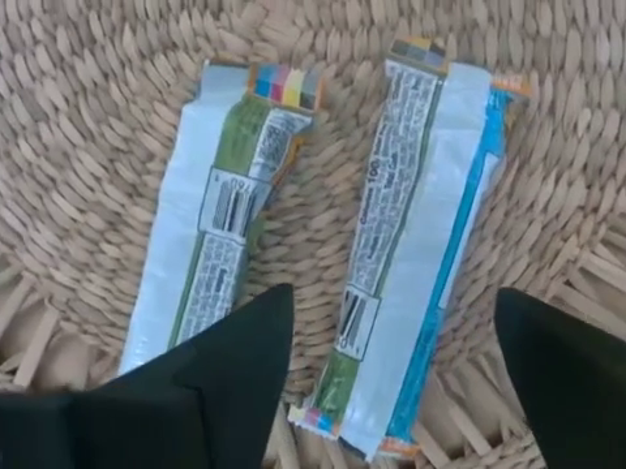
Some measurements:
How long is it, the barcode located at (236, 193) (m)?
0.016 meters

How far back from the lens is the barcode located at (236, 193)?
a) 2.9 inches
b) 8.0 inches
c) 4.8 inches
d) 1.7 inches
c

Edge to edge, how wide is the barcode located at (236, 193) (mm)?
11 millimeters

